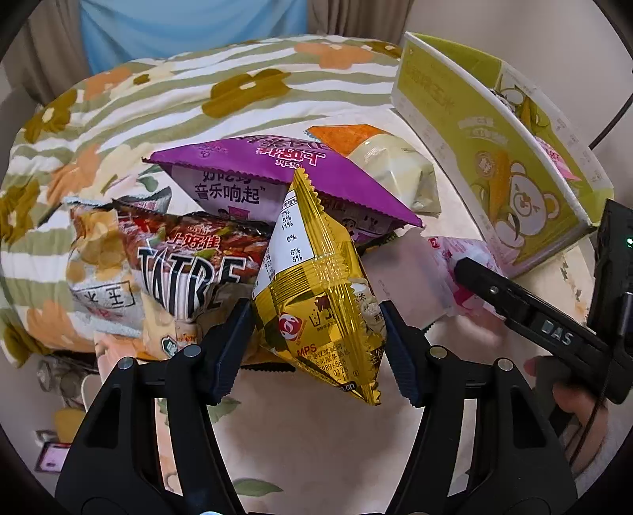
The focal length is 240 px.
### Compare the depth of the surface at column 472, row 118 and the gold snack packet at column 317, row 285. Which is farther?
That's the surface at column 472, row 118.

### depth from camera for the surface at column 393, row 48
88.0 centimeters or so.

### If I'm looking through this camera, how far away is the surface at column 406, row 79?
Maybe 26.1 centimeters.

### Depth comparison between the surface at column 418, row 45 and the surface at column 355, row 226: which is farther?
The surface at column 418, row 45 is the more distant one.

